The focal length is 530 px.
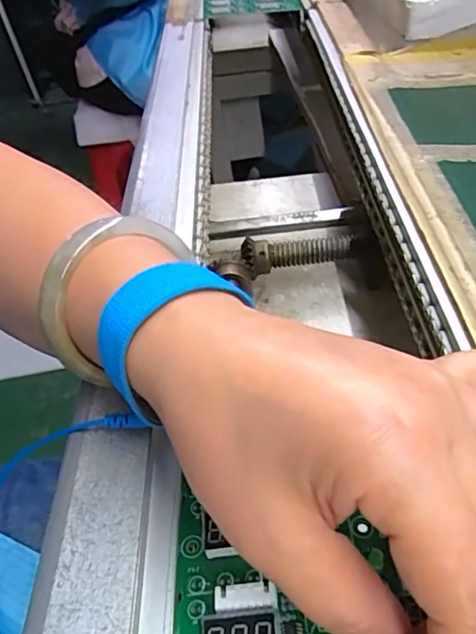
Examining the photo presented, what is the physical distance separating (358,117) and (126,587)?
15.18 inches

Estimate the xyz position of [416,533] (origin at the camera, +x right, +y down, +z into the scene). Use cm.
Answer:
(3.9, 4.8, 11.1)

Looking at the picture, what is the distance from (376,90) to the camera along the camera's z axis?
0.45 metres

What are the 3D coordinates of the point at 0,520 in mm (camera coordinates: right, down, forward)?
(-164, 143, 381)

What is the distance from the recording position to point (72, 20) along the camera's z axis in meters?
1.31

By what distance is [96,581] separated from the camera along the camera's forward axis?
0.18 m

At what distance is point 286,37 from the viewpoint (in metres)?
0.98

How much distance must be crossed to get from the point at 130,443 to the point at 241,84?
95.7 centimetres

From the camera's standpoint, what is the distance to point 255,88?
1.02 m

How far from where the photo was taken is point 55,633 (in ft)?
0.54

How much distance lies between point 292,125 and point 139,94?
1.293ft

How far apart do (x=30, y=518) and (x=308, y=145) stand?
969 millimetres

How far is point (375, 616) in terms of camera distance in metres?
0.14

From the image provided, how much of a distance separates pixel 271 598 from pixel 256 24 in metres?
1.15

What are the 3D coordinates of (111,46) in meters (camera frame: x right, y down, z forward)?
(-0.282, -0.614, 1.275)

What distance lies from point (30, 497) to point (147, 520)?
0.24m

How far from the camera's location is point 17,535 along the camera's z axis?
0.37 meters

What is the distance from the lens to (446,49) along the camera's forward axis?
0.51m
